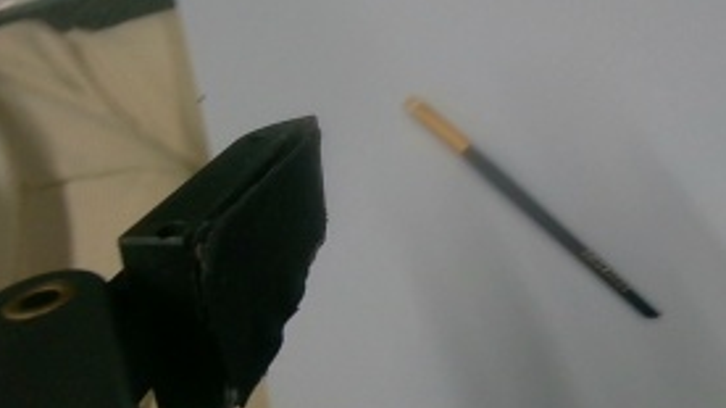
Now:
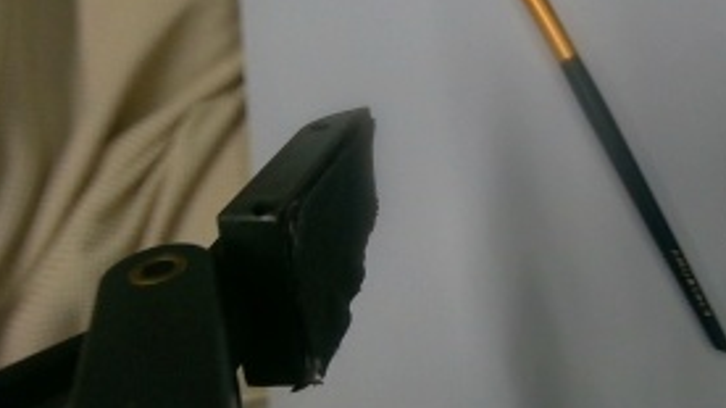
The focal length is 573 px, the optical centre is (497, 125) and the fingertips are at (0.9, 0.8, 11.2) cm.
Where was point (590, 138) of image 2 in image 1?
[497, 196]
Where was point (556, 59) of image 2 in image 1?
[455, 152]
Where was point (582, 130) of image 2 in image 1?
[488, 192]
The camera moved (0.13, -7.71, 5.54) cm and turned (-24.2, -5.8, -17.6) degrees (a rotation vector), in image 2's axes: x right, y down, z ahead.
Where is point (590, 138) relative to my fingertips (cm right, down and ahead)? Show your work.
In image 1: (497, 196)
Lens distortion: small
Without the rotation = (497, 196) rotated by (24.2, 5.8, 17.6) degrees = (572, -42)
Parallax in y = -42 - 138 = -180 px
Pixels from centre = -42 - 125 = -167 px
Depth = (focal length * move down - pixels from centre * move ahead) / parallax = (573 * (-7.71) - (-167) * 5.54) / (-180) = (-4417.83 - (-925.18)) / (-180) = -3492.65 / (-180) = 19.4 cm
Right of the camera = (x - centre x) * depth / focal length = (590 - 497) * 19.4 / 573 = 3.1 cm
Down from the camera = (y - centre y) * depth / focal length = (138 - 125) * 19.4 / 573 = 0.4 cm
Offset = (right, down, depth) - fingertips = (3.1, 0.4, 19.4) - (0.9, 0.8, 11.2) = (2.2, -0.4, 8.2) cm
If I closed now, would that point be between the fingertips? no
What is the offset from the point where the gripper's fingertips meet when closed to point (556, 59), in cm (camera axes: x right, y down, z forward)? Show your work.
In image 1: (455, 152)
Lens distortion: small
Without the rotation = (455, 152) rotated by (24.2, 5.8, 17.6) degrees = (545, -103)
Parallax in y = -103 - 59 = -162 px
Pixels from centre = -103 - 125 = -228 px
Depth = (focal length * move down - pixels from centre * move ahead) / parallax = (573 * (-7.71) - (-228) * 5.54) / (-162) = (-4417.83 - (-1263.12)) / (-162) = -3154.71 / (-162) = 19.5 cm
Right of the camera = (x - centre x) * depth / focal length = (556 - 497) * 19.5 / 573 = 2.0 cm
Down from the camera = (y - centre y) * depth / focal length = (59 - 125) * 19.5 / 573 = -2.2 cm
Offset = (right, down, depth) - fingertips = (2.0, -2.2, 19.5) - (0.9, 0.8, 11.2) = (1.1, -3.0, 8.3) cm
If I closed now, would that point be between the fingertips? no
